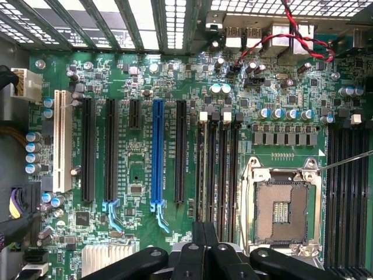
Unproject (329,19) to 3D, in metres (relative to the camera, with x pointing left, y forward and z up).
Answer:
(-0.114, 0.180, 0.098)

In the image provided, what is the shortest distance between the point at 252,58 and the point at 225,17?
0.050 m

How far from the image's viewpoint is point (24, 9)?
0.142 metres

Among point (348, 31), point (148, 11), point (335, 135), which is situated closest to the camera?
point (148, 11)

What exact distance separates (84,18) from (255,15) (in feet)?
0.412

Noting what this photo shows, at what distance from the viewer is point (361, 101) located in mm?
220

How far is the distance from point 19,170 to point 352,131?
30.5 cm

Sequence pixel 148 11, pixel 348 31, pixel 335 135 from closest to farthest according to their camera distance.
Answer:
pixel 148 11
pixel 348 31
pixel 335 135

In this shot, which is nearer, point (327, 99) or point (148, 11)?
point (148, 11)

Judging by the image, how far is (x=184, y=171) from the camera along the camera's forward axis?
0.211 meters

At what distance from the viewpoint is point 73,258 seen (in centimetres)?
20.7

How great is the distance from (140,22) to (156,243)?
0.184m

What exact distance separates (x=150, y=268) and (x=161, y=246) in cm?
13.6

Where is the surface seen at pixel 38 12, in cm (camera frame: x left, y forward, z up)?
(9.6, 14.7, 8.4)

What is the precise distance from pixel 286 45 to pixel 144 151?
0.496 feet

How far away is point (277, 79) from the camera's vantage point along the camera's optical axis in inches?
8.48

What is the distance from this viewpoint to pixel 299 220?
0.709ft

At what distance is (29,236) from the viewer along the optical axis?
0.628 feet

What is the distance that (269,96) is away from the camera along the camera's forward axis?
0.707ft

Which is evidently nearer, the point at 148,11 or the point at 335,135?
the point at 148,11

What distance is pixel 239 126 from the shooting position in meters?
0.201

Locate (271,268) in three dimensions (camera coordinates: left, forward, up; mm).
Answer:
(-32, 86, -48)
